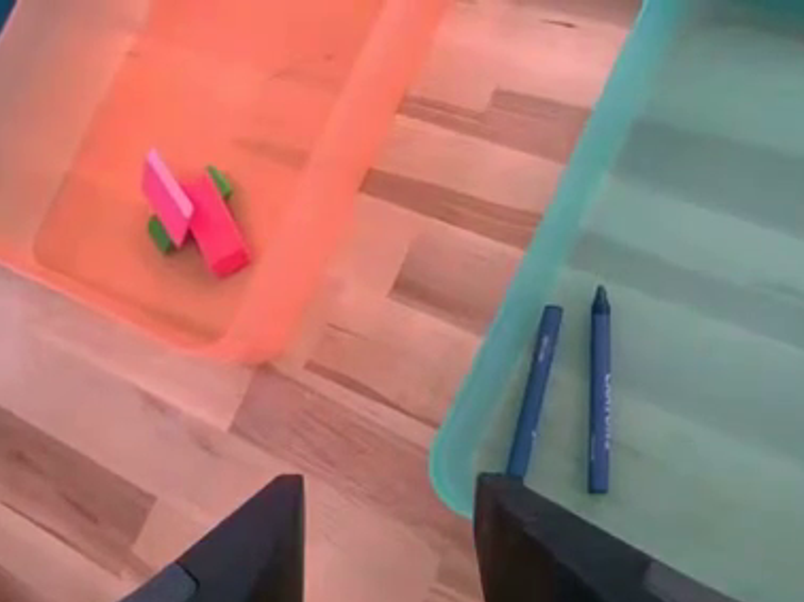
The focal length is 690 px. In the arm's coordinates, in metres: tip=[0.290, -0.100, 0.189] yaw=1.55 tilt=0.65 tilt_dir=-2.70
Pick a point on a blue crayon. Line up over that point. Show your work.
Blue crayon: pixel (547, 332)
Where the gripper would land: (506, 520)
Gap right in the picture ≈ 0.022 m
Gap up in the picture ≈ 0.079 m
Picture right, in the arm's axes = (cos(yaw), sin(yaw)) = (cos(1.55), sin(1.55)) = (0.021, 1.000)
Picture up, in the arm's axes = (-sin(yaw), cos(yaw)) = (-1.000, 0.021)
Move = gap right · picture right + gap up · picture up = 0.022 · (0.021, 1.000) + 0.079 · (-1.000, 0.021) = (-0.079, 0.024) m
New position = tip + move = (0.290, -0.100) + (-0.079, 0.024) = (0.211, -0.076) m
Distance to move = √((-0.079)² + 0.024²) = 0.083 m
Lined up to begin with (within 0.02 m)? 0.083 ≥ 0.02, so no
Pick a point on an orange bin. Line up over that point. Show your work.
Orange bin: pixel (249, 86)
Where the gripper would land: (506, 520)
Gap right in the picture ≈ -0.122 m
Gap up in the picture ≈ 0.228 m
Picture right, in the arm's axes = (cos(yaw), sin(yaw)) = (cos(1.55), sin(1.55)) = (0.021, 1.000)
Picture up, in the arm's axes = (-sin(yaw), cos(yaw)) = (-1.000, 0.021)
Move = gap right · picture right + gap up · picture up = -0.122 · (0.021, 1.000) + 0.228 · (-1.000, 0.021) = (-0.231, -0.117) m
New position = tip + move = (0.290, -0.100) + (-0.231, -0.117) = (0.059, -0.217) m
Distance to move = √((-0.231)² + (-0.117)²) = 0.259 m
Lined up to begin with (within 0.02 m)? 0.259 ≥ 0.02, so no
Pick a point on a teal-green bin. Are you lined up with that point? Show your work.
Teal-green bin: pixel (741, 211)
Where the gripper would land: (506, 520)
Gap right in the picture ≈ 0.104 m
Gap up in the picture ≈ 0.128 m
Picture right, in the arm's axes = (cos(yaw), sin(yaw)) = (cos(1.55), sin(1.55)) = (0.021, 1.000)
Picture up, in the arm's axes = (-sin(yaw), cos(yaw)) = (-1.000, 0.021)
Move = gap right · picture right + gap up · picture up = 0.104 · (0.021, 1.000) + 0.128 · (-1.000, 0.021) = (-0.126, 0.107) m
New position = tip + move = (0.290, -0.100) + (-0.126, 0.107) = (0.164, 0.007) m
Distance to move = √((-0.126)² + 0.107²) = 0.165 m
Lined up (within 0.02 m)? 0.165 ≥ 0.02, so no
